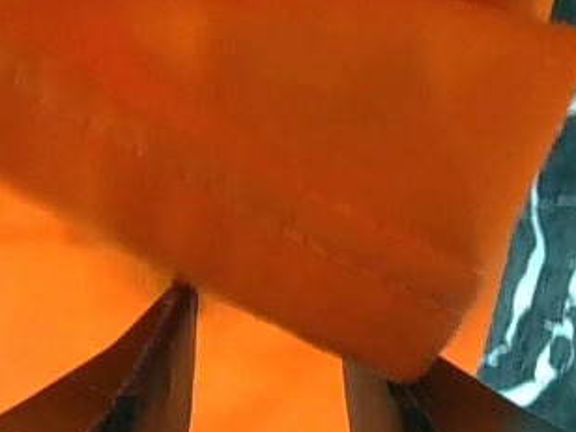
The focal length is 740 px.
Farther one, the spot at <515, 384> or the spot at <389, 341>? spot at <515, 384>
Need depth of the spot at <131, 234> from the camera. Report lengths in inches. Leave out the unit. 3.7
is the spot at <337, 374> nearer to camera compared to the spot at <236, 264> nope
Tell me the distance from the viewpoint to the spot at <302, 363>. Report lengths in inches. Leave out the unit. 5.8
